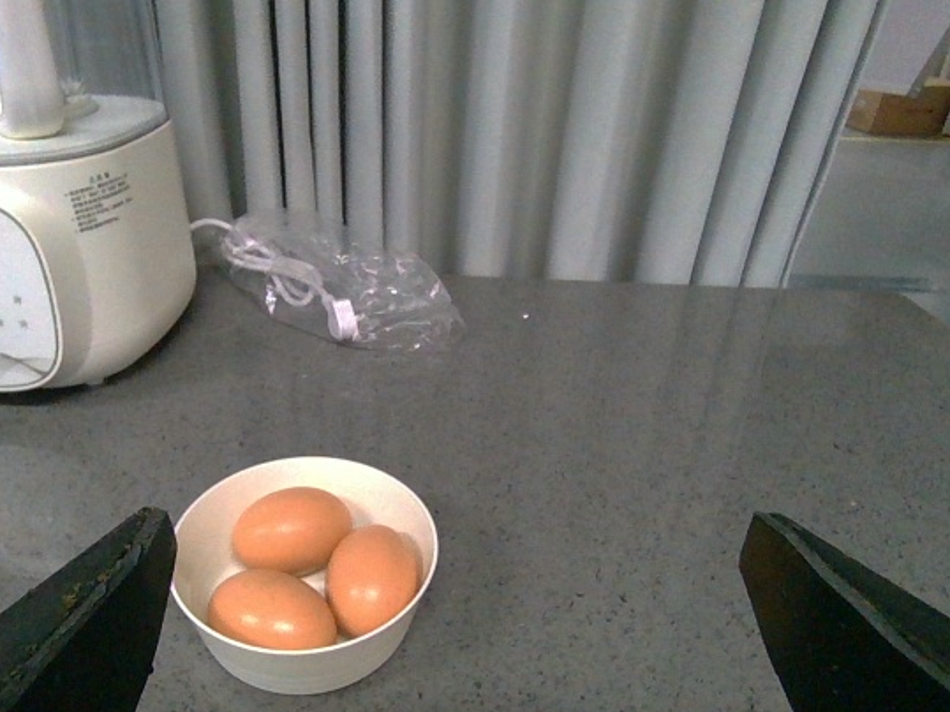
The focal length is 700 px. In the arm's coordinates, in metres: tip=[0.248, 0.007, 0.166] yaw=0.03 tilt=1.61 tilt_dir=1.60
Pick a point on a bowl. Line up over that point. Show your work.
Bowl: pixel (298, 661)
Spot straight below the gripper: below the image
Offset right in the image ≈ -0.046 m
Offset up in the image ≈ 0.109 m
Image right, in the arm's axes = (cos(yaw), sin(yaw)) = (cos(0.03), sin(0.03)) = (1.000, 0.030)
Image up, in the arm's axes = (-sin(yaw), cos(yaw)) = (-0.030, 1.000)
Move = offset right · image right + offset up · image up = -0.046 · (1.000, 0.030) + 0.109 · (-0.030, 1.000) = (-0.049, 0.108) m
Target = tip + move = (0.248, 0.007) + (-0.049, 0.108) = (0.199, 0.115) m
Distance to move = √((-0.049)² + 0.108²) = 0.119 m
Already lined up (within 0.02 m)? 0.119 ≥ 0.02, so no
